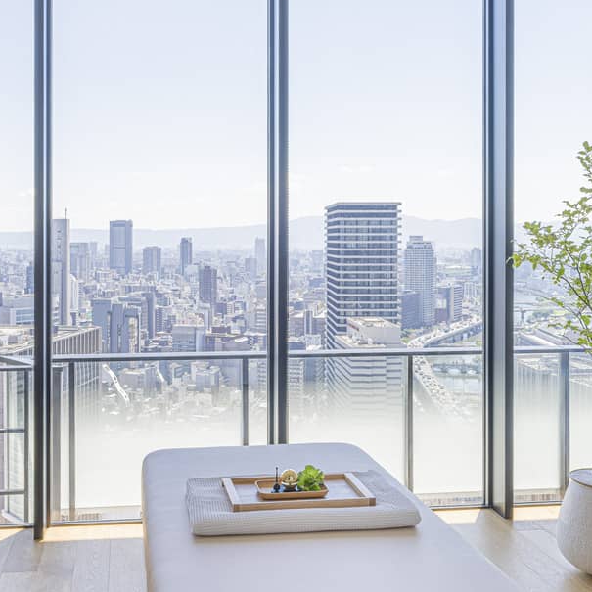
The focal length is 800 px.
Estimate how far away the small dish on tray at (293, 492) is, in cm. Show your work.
Opposite edges: (256, 491), (328, 491)
True span ~ 21.0 cm
Span in pixels = 328 - 256 = 72 px
Depth = focal length * true span / span in pixels = 800 * 21.0 / 72 = 233.3 cm
